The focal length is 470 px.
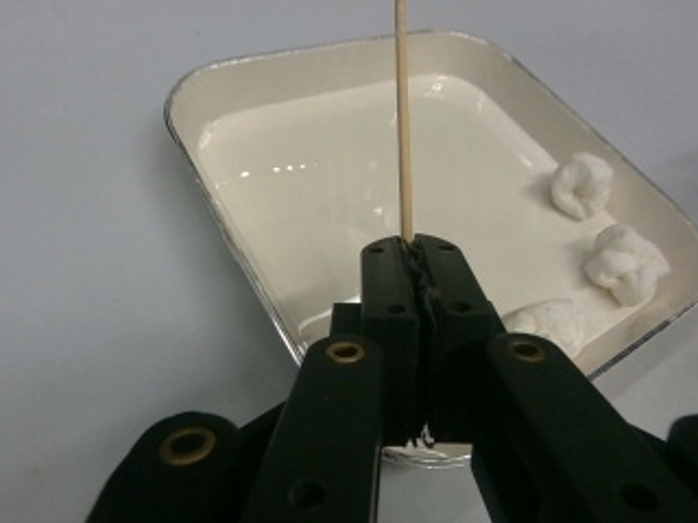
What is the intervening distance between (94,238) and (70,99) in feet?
0.21

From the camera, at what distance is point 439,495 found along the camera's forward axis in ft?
0.38

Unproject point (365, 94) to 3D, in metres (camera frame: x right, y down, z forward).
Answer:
(0.007, -0.069, 0.196)

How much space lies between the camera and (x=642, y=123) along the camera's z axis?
9.12 inches

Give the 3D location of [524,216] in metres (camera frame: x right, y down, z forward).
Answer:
(0.065, -0.017, 0.174)

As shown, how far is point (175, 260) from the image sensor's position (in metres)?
0.14

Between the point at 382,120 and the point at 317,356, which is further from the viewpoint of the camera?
the point at 382,120

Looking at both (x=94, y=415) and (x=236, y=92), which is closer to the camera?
(x=94, y=415)

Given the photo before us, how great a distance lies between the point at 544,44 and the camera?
258 mm

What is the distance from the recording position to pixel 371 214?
0.16 m

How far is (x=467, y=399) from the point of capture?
7.9 cm

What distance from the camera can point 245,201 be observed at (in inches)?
6.03

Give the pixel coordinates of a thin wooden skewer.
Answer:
[402,120]

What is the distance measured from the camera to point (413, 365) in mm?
78

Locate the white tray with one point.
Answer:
(227, 214)

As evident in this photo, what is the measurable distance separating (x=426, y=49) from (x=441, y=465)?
0.554 ft

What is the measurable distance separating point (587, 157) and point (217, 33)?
16.1 centimetres

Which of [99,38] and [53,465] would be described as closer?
[53,465]

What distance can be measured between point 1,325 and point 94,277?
2.4 cm
